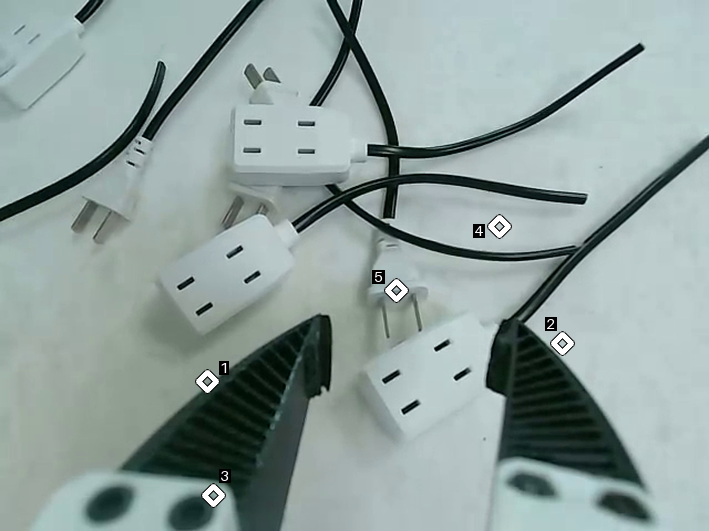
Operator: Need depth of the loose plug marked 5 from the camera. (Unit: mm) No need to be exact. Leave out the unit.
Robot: 196
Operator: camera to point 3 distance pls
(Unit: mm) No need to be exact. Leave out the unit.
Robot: 73
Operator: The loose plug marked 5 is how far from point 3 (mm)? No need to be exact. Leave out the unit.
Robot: 130
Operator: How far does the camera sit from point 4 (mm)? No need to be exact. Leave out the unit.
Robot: 218
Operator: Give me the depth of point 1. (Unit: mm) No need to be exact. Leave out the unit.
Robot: 203
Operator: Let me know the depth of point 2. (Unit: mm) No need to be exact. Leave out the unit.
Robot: 199
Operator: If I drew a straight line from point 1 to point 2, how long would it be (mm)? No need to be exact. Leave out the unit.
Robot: 143
